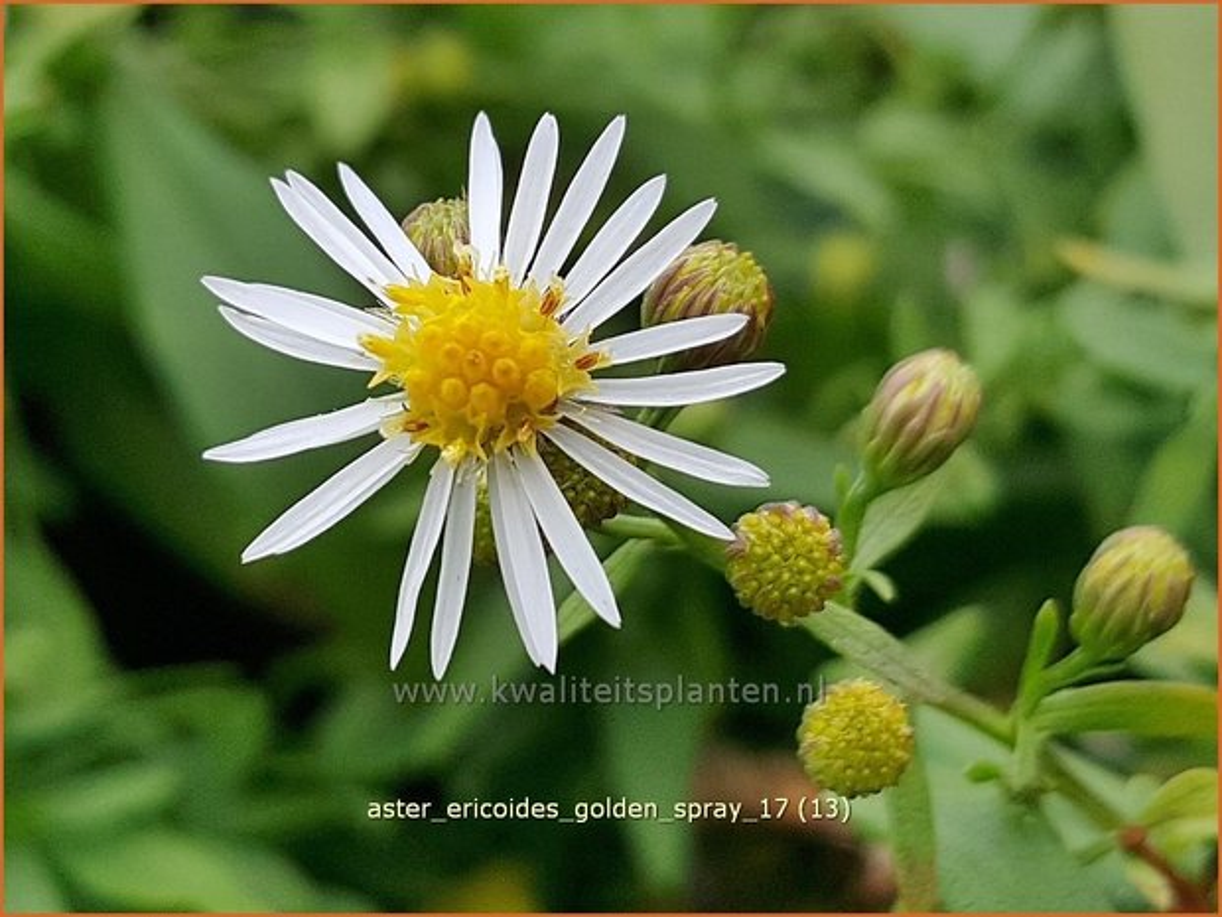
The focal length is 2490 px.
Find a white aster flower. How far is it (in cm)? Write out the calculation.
Location: (491, 379)
Opposite edges: (393, 667), (554, 119)
Size in pixels = √((554 − 393)² + (667 − 119)²) = 571 px
True size ≈ 1.5 cm
Distance = focal length × true size ÷ size in pixels = 2490 × 1.5 ÷ 571 = 6.5 cm
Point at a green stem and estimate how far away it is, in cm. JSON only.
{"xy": [947, 699], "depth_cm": 6.8}
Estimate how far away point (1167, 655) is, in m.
0.087
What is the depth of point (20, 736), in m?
0.099
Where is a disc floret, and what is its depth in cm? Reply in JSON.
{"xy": [479, 363], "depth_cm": 6.5}
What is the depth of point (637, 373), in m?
0.064
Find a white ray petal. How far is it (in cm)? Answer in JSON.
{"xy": [523, 564], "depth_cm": 6.2}
